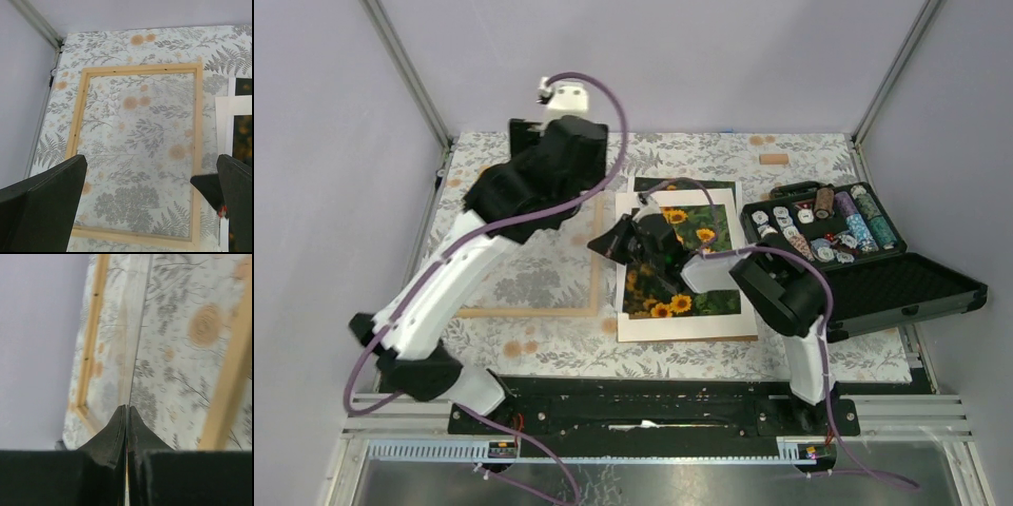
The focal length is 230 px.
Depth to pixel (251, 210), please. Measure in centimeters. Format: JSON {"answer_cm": 9.2}
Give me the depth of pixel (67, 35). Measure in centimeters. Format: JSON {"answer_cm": 75.6}
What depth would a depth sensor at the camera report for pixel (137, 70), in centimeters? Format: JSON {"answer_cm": 62.9}
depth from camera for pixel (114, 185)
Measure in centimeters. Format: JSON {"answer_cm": 54.3}
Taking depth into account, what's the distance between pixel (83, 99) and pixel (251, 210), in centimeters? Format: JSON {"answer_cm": 59.4}
